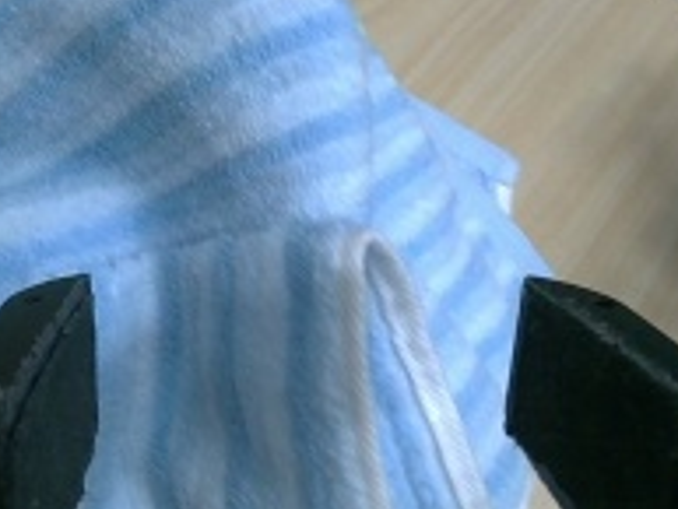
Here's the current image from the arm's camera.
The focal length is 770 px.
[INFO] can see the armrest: no
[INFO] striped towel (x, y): (198, 268)
